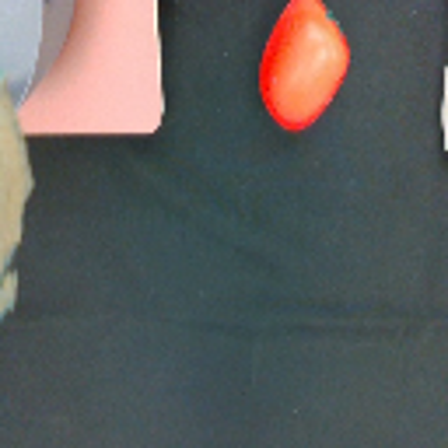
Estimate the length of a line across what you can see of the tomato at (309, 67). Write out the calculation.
True size: about 5.1 cm
Opposite edges: (268, 47), (340, 83)
Apparent size = sqrt((340 - 268)^2 + (83 - 47)^2) = 80 px
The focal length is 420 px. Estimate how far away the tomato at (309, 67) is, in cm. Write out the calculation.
Distance = focal length * true size / apparent size = 420 * 5.1 / 80 = 26.8 cm
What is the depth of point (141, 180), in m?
0.333
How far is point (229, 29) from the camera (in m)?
0.306
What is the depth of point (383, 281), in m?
0.376
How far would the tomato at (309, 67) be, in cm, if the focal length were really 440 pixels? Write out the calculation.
Distance = focal length * true size / apparent size = 440 * 5.1 / 80 = 28.1 cm
